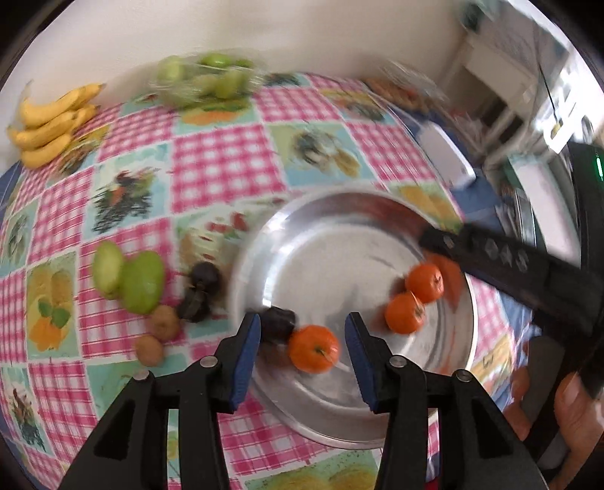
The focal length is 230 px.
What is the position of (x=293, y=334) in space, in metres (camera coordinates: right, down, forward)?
(-0.006, 0.057, 0.169)

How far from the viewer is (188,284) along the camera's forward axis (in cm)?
18.3

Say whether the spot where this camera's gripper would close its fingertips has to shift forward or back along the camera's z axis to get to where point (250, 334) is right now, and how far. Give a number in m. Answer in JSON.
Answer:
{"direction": "back", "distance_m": 0.032}

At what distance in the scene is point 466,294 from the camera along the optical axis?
0.197m

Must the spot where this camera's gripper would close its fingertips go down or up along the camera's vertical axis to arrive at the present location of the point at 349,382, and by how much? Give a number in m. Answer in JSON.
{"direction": "down", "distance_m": 0.070}

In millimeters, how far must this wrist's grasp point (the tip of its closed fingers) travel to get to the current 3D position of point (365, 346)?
50

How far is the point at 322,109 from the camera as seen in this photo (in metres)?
0.311

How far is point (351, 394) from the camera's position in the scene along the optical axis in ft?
0.561

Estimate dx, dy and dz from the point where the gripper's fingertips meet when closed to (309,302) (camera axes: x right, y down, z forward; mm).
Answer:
(8, 3, 66)

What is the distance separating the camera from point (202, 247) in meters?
0.198

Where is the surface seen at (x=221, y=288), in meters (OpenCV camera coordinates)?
(-0.067, 0.025, 0.188)

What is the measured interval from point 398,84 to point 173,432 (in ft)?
1.898

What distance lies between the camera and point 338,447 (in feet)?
0.405

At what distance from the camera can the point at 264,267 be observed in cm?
18.6

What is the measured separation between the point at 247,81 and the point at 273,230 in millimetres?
272

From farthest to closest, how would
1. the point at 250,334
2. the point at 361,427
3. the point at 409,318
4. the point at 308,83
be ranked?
the point at 308,83 > the point at 409,318 > the point at 361,427 > the point at 250,334

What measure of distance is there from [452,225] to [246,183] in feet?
0.896

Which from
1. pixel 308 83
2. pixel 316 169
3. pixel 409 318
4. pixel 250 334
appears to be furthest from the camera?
pixel 308 83

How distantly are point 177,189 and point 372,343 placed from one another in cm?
23.4

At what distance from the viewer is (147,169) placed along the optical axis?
218mm

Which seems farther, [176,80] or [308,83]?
[308,83]

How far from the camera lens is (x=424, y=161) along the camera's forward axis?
1.038ft

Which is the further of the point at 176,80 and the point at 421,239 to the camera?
the point at 176,80

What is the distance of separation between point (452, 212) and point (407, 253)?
131mm

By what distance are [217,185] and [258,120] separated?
0.419ft

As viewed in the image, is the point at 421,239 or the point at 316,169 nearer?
the point at 421,239

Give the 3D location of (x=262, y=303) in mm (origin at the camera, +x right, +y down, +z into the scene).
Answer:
(-31, 35, 181)
